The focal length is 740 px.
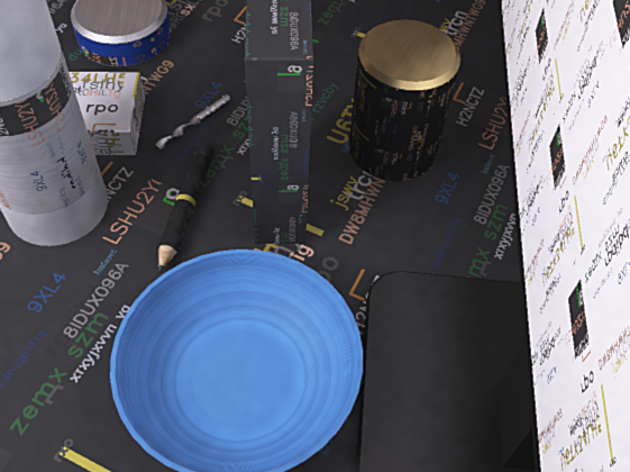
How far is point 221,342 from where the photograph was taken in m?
0.511

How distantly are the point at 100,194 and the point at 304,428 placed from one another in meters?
0.235

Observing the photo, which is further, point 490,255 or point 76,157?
point 490,255

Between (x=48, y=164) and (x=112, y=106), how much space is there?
124 millimetres

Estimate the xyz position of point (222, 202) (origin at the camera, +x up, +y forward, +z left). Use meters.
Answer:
(0.026, 0.584, 0.073)

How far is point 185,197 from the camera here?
56.7cm

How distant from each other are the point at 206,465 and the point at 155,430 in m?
0.039

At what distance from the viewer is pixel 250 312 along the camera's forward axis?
52.1cm

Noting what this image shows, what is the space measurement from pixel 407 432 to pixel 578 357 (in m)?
0.184

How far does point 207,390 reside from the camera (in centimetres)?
49.1

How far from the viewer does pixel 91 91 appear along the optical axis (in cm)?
60.6

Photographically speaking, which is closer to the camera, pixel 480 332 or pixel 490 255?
pixel 480 332

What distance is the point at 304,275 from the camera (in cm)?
50.7

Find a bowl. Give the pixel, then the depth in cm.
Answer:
(236,365), 50.2 cm

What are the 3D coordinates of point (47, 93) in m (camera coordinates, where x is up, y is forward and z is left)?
(0.087, 0.450, 0.163)

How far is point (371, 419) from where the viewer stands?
1.566 feet

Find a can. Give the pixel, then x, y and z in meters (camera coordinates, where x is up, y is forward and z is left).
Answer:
(401,98), at (0.097, 0.520, -0.061)

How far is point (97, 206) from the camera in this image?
557mm
